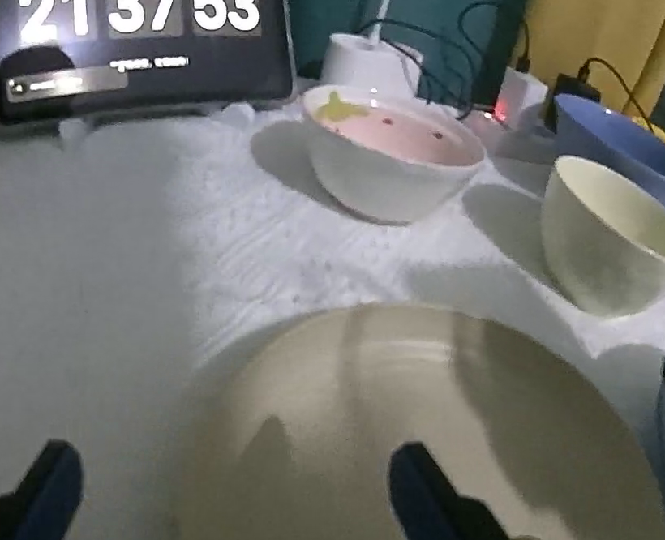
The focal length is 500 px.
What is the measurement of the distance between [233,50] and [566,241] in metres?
0.282

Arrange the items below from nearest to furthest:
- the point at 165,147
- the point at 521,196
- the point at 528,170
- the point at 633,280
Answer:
the point at 633,280, the point at 165,147, the point at 521,196, the point at 528,170

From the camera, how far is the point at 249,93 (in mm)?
383

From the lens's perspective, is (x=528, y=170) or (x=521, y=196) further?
(x=528, y=170)

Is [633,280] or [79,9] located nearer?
[633,280]

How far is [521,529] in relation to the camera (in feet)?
0.546

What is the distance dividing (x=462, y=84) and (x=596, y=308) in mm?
318

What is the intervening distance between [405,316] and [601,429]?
106 mm

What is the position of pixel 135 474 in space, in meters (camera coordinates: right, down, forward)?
(-0.066, 0.070, 0.150)

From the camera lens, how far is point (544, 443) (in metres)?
0.199

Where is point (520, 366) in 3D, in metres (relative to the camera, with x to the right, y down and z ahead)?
(0.089, 0.042, 0.219)

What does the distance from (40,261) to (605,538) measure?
29.0 cm

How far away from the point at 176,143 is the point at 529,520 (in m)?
0.314

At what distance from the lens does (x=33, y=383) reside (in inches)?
6.48

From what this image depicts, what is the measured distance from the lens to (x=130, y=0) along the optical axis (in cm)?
31.7

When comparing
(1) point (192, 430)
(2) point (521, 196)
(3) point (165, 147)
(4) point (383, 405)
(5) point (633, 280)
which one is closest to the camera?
(1) point (192, 430)

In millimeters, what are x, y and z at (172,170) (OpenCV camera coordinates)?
(-101, -66, 306)

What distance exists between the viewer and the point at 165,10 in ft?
1.093

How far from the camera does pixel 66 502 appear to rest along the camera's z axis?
0.085m

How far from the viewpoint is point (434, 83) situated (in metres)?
0.508

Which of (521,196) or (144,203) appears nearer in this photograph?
(144,203)

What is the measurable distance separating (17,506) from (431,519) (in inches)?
3.09

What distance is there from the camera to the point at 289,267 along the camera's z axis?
256 mm
